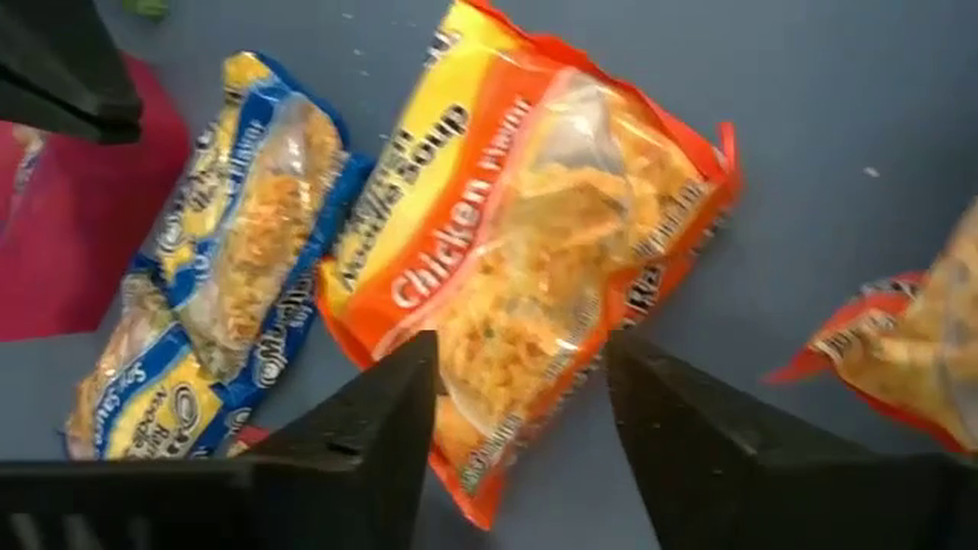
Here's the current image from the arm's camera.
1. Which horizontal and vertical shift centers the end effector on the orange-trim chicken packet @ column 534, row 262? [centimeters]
Right by 0.3 centimeters; up by 1.0 centimeters
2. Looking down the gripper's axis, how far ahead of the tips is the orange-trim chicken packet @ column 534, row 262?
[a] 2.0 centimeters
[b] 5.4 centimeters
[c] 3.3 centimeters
[c]
